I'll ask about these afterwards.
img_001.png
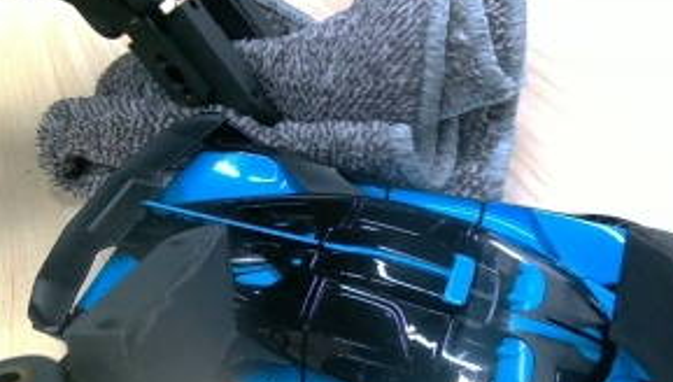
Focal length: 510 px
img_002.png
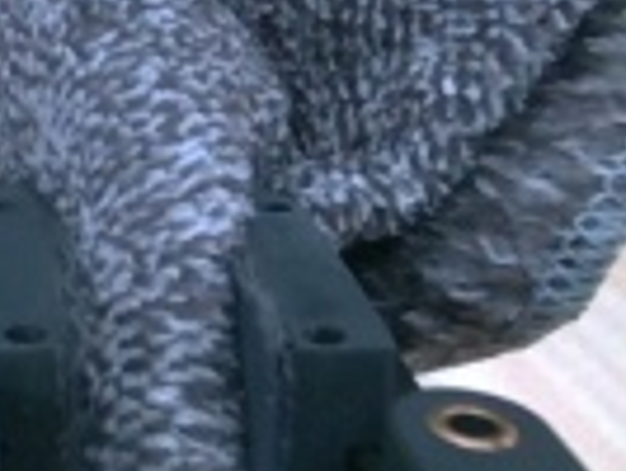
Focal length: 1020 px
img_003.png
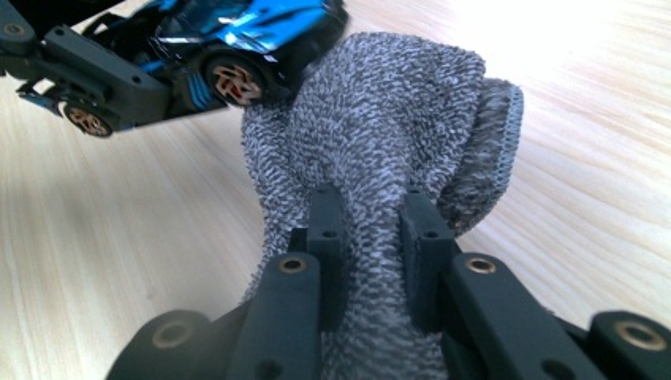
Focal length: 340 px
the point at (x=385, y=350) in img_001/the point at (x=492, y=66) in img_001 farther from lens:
The point at (x=492, y=66) in img_001
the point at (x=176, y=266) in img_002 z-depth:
0.089 meters
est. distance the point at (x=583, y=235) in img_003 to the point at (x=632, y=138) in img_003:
0.071 meters
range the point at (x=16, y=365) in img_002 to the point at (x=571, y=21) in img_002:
0.063 meters
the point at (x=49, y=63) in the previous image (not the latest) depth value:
0.102 meters
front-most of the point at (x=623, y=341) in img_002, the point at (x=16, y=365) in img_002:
The point at (x=16, y=365) in img_002
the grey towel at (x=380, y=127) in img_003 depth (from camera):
0.099 meters
